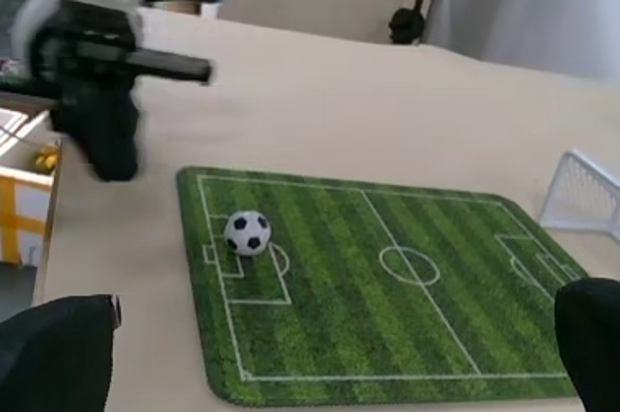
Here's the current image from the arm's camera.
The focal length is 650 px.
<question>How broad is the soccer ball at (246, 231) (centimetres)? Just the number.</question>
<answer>2.2</answer>
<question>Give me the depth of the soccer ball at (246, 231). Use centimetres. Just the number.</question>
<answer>30.9</answer>
